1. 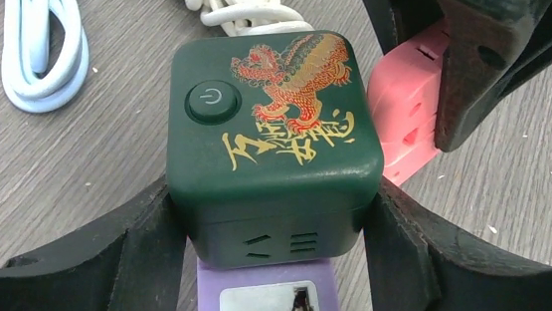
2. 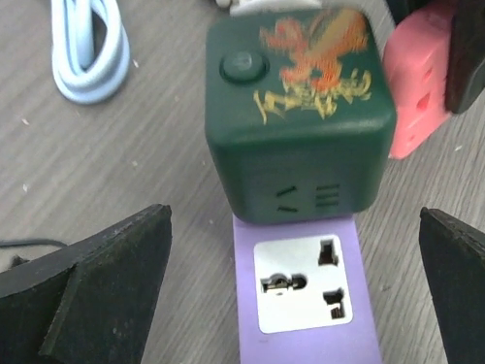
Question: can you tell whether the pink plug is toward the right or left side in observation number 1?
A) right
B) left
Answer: A

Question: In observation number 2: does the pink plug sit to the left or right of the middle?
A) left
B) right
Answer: B

